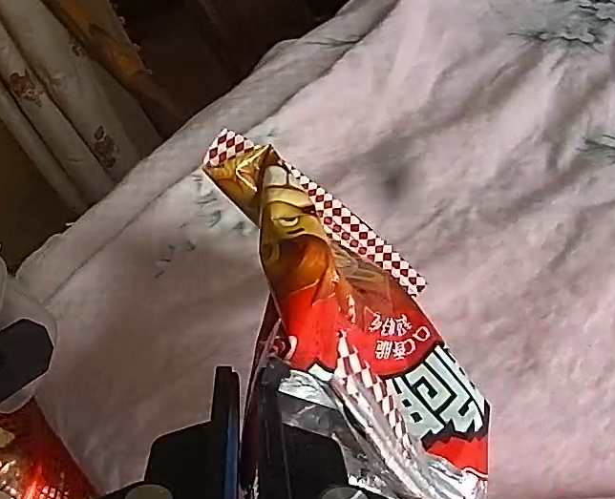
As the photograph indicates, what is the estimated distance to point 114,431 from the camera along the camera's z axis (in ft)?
0.723

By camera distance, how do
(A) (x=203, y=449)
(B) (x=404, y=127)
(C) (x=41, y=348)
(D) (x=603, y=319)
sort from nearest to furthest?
(A) (x=203, y=449) < (C) (x=41, y=348) < (D) (x=603, y=319) < (B) (x=404, y=127)

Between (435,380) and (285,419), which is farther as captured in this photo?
(435,380)

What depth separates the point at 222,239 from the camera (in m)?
0.275

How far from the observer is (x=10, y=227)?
1.556 meters

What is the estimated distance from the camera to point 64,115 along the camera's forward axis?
1544 millimetres

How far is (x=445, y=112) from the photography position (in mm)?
307

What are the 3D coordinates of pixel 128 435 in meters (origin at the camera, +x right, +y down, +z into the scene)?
(-0.069, 0.074, 0.217)

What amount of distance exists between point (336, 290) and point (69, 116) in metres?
1.632

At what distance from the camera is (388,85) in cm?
32.1

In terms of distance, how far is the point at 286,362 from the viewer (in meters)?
0.112

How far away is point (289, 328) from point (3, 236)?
168.3cm

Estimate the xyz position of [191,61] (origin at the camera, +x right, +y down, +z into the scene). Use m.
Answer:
(-0.469, -0.776, 2.306)

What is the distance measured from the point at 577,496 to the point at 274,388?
0.127 m

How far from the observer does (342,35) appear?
1.154ft

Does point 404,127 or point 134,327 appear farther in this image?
point 404,127

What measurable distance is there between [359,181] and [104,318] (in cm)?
13.6

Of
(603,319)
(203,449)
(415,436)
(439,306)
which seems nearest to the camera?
(203,449)

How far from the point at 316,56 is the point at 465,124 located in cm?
10.8

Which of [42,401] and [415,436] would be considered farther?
[42,401]

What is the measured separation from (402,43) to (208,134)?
125mm

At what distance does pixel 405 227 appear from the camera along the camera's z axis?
26.0 centimetres

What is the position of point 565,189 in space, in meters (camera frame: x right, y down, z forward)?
(0.118, -0.026, 0.248)
